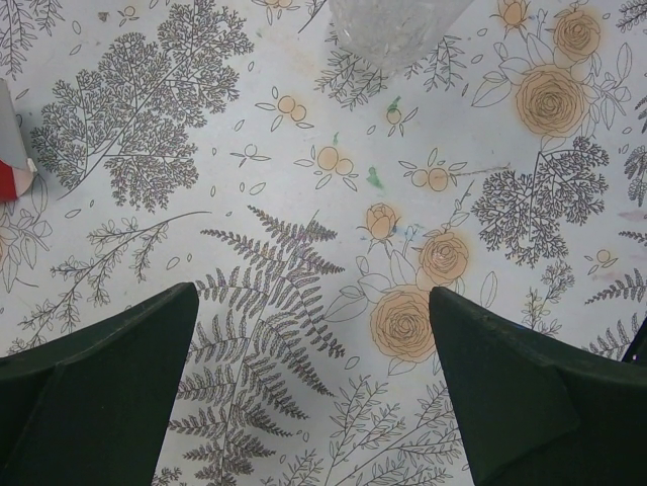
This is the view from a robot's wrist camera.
Question: Determine whether the spot at (403, 421) or the spot at (22, 161) is closer to the camera.
Answer: the spot at (22, 161)

Question: Depth of the spot at (513, 57) from the viewer?
Answer: 218 millimeters

Question: Depth-wise, the spot at (493, 216) or the spot at (584, 360): which comes first?
Answer: the spot at (584, 360)

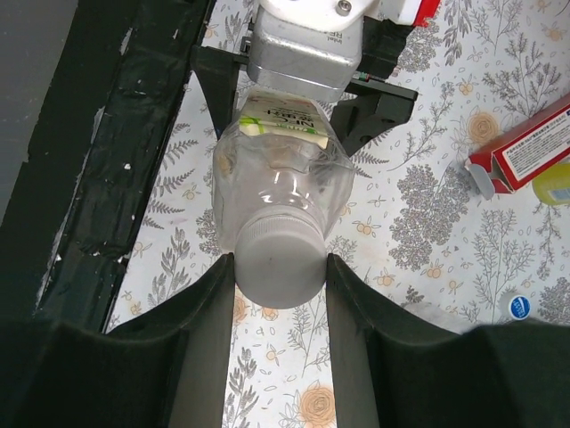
Question: Determine whether the spot at (461, 42) or the spot at (362, 60) is closer to the camera.
Answer: the spot at (362, 60)

Question: Depth of the spot at (306, 94) from the viewer?
Answer: 144 millimeters

Question: Depth-wise, the spot at (404, 20) or the spot at (123, 268): which comes first?
Answer: the spot at (404, 20)

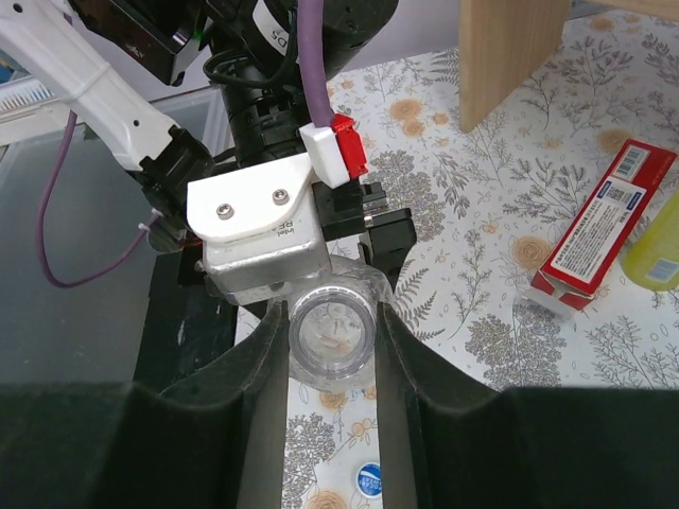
Question: Determine whether the spot at (615, 327) or the spot at (525, 109) is closer to the camera.
Answer: the spot at (615, 327)

Question: Depth of the spot at (411, 323) from the viewer?
Answer: 434 millimeters

Question: Depth-wise, the spot at (601, 345) or the spot at (31, 258): which comes first?
Answer: the spot at (601, 345)

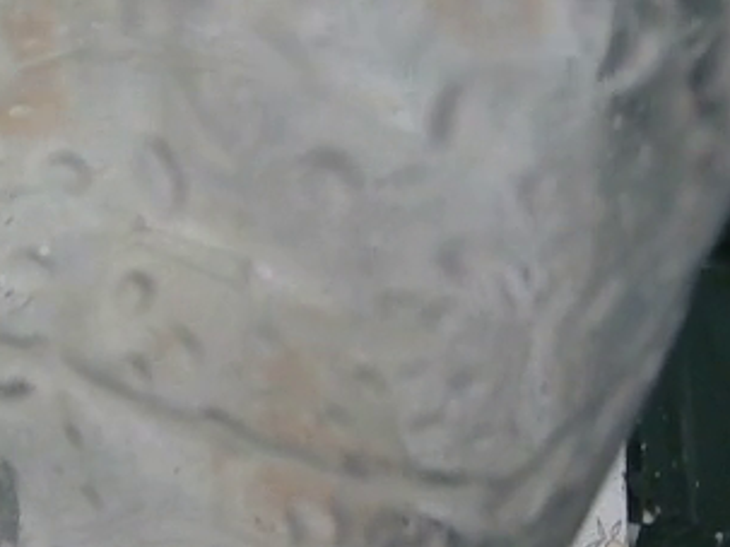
Question: Depth of the spot at (670, 362) from the viewer?
Answer: 360 millimeters

